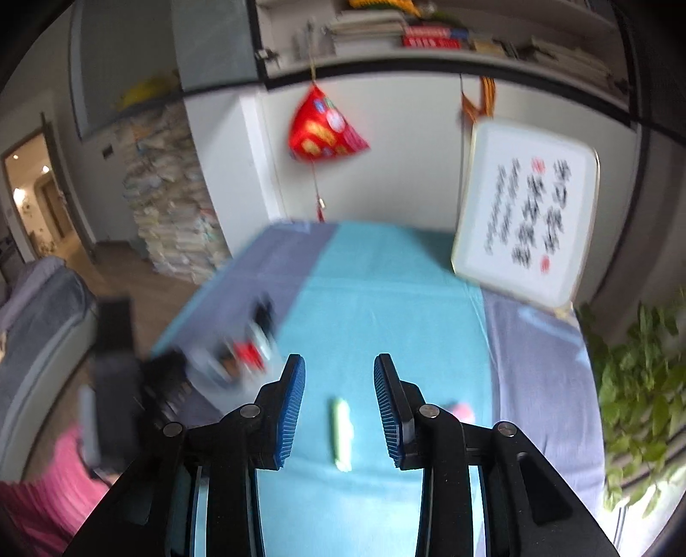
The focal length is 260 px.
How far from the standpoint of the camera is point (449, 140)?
507mm

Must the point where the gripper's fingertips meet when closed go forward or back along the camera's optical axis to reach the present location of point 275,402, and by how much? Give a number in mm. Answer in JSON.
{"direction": "back", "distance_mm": 47}

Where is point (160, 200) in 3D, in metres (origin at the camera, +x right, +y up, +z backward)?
(-0.895, 0.459, -1.031)

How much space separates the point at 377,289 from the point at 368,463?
22.7 cm

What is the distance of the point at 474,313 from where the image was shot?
30.5cm

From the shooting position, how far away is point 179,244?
1183mm

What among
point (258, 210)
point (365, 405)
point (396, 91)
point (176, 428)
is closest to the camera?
point (176, 428)

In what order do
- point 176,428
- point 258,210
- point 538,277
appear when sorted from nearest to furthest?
point 176,428 → point 538,277 → point 258,210

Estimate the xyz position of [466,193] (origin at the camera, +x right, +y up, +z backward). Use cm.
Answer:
(17.6, 13.9, -32.2)

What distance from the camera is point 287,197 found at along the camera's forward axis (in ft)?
2.518

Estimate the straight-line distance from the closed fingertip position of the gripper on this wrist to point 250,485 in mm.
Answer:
84

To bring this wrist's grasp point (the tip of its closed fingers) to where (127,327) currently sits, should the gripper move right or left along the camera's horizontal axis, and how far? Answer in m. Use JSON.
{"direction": "left", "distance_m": 0.118}

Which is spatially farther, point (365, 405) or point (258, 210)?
point (258, 210)

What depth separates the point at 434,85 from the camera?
42.7 cm

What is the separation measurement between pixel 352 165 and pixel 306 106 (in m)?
0.202

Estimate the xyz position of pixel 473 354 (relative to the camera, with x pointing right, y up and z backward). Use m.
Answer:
(0.147, -0.069, -0.262)

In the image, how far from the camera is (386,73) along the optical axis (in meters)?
0.445

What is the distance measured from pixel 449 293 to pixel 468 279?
4.2cm

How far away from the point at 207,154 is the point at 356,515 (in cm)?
91.0

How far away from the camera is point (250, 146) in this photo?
61.7 centimetres

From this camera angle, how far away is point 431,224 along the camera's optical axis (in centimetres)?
67.1

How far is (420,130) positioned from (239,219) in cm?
61.6

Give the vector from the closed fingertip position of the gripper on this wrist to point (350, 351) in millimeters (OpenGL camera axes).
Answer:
(10, -30, -160)

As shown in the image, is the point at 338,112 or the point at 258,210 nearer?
the point at 338,112

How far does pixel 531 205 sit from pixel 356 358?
0.301 meters

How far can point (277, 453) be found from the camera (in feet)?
0.210

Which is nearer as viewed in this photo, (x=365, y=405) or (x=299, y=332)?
(x=365, y=405)
